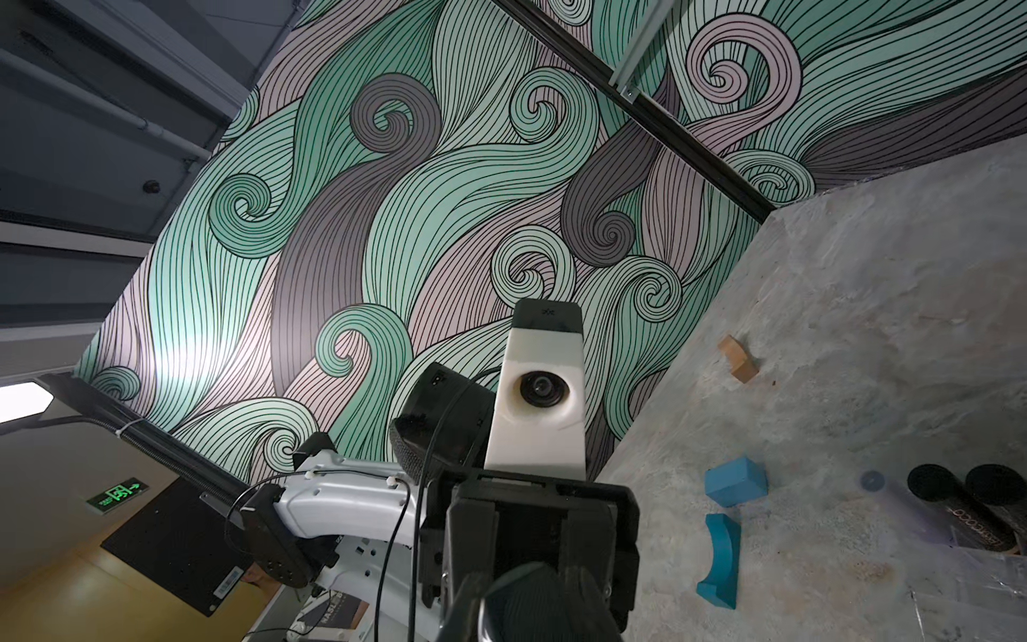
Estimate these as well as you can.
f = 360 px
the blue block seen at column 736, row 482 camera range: 0.368 metres
